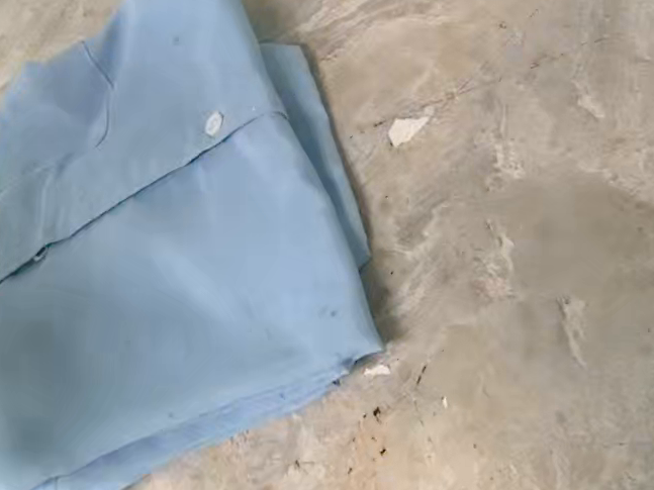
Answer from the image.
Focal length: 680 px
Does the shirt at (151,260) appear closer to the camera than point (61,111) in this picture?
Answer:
yes
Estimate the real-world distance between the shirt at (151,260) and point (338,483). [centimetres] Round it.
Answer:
roughly 14 centimetres
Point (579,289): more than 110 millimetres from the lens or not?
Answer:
yes
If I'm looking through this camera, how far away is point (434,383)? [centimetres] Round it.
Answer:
roughly 28 centimetres
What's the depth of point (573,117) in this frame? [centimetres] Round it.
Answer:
roughly 30 centimetres
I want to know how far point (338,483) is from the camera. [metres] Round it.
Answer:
roughly 0.28 metres
